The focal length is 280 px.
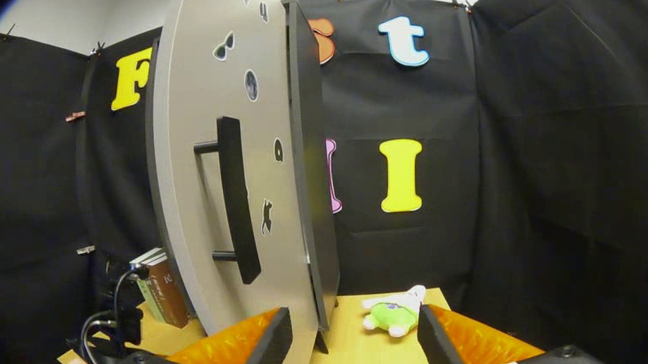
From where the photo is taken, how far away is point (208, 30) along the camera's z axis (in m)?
0.194

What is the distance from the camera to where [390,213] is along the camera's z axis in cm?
97.8

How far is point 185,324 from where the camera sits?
640 mm

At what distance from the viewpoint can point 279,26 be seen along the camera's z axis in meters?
0.418

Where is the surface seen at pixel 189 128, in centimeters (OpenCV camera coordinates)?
(-9.7, -4.3, 18.0)

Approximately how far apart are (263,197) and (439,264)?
93.4 cm

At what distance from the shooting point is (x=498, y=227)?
0.883 m

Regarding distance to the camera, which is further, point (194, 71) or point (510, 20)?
point (510, 20)

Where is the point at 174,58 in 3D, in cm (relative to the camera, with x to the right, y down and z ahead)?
(-10.5, -9.5, 15.3)

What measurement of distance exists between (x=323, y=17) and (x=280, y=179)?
0.880 m

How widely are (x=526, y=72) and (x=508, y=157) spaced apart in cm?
34.6

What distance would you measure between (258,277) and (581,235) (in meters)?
0.750

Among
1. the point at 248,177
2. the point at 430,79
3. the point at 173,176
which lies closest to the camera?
the point at 173,176

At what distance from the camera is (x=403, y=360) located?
0.515 meters

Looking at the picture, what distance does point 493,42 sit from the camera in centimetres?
76.6

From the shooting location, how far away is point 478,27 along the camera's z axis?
84.1 cm
